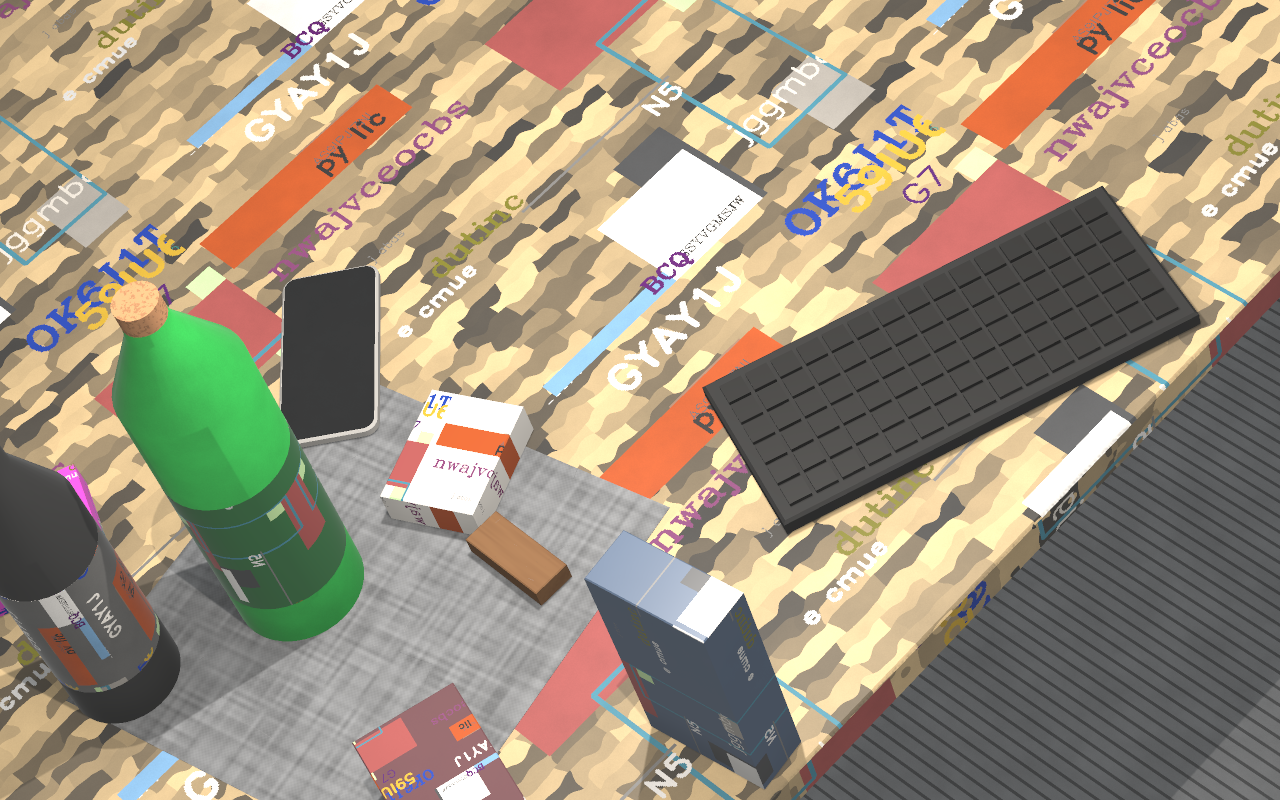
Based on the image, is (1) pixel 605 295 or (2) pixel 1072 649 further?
(2) pixel 1072 649

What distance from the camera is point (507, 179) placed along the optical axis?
231.8 cm

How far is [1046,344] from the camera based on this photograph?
2.10 m

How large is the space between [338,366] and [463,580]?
208mm

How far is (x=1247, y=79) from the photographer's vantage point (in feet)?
7.26

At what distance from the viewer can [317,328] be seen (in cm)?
226.6

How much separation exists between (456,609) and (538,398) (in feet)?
0.56

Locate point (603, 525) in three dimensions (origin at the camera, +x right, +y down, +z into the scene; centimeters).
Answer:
(-2.4, 8.2, 212.0)

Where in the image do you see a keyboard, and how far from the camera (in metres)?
(948, 358), 2.113 metres

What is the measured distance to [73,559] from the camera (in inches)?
78.39

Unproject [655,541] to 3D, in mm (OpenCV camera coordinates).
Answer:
(10, 92, 2103)

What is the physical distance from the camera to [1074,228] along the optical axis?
7.058ft

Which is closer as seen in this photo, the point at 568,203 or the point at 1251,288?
the point at 1251,288

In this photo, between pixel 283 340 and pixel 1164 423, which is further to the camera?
pixel 1164 423

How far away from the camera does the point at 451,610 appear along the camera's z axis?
2.11 metres

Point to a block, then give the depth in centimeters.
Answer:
(518, 558), 210.1 centimeters

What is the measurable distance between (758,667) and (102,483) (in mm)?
562

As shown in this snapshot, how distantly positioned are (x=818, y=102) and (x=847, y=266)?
152mm

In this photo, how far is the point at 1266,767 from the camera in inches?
106.09
